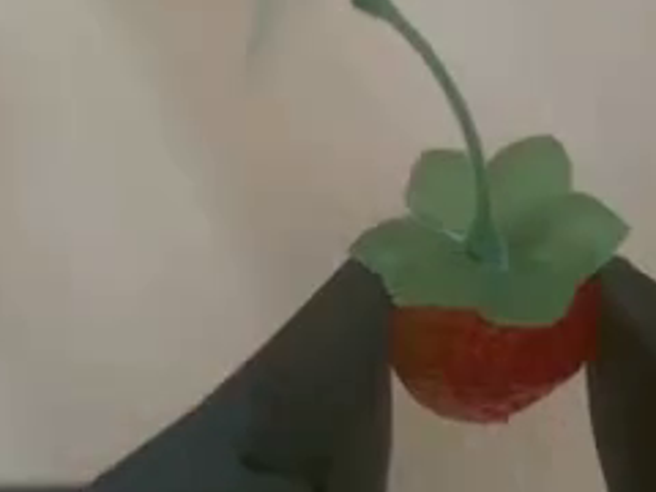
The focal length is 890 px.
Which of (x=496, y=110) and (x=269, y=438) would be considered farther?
(x=496, y=110)

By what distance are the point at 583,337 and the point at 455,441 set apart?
0.122 meters

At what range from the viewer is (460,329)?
0.315 ft

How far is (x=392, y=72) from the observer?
0.217 m

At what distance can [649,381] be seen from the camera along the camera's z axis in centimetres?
7.9

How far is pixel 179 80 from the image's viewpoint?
224 mm

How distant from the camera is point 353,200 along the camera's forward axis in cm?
21.8

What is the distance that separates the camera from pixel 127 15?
0.740ft

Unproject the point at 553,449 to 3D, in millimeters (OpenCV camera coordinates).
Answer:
(54, 48, 211)

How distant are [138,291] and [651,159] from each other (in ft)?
0.424

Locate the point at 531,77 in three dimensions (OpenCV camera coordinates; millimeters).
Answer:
(50, -42, 213)

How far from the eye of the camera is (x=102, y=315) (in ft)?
0.738

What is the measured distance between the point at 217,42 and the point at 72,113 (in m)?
0.040

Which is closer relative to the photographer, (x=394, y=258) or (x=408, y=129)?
(x=394, y=258)

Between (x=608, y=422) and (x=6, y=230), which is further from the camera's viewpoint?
(x=6, y=230)

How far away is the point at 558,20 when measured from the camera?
21.2 cm

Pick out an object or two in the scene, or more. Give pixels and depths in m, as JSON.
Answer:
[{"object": "red strawberry", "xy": [485, 343], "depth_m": 0.096}]
